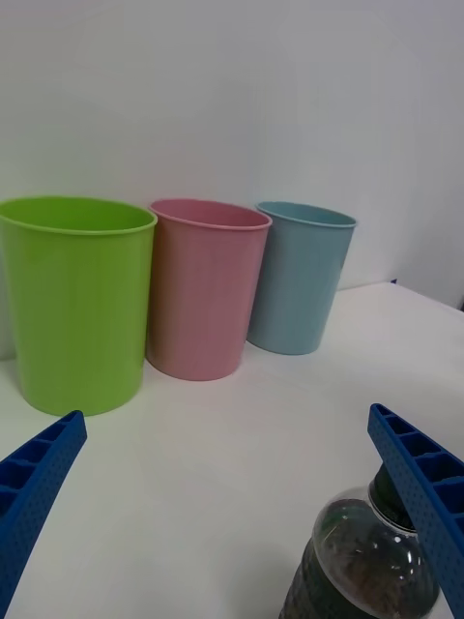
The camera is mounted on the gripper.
The nearer to the camera, of the spot at 177,282 and the spot at 20,267, is the spot at 20,267.
The distance separating the spot at 148,237 and the spot at 20,267 is roughly 12.8 centimeters.
Looking through the camera, the spot at 262,366 is about 59.6 centimeters away.
Of the two, the spot at 148,237 and the spot at 306,236, the one nearest the camera is the spot at 148,237.
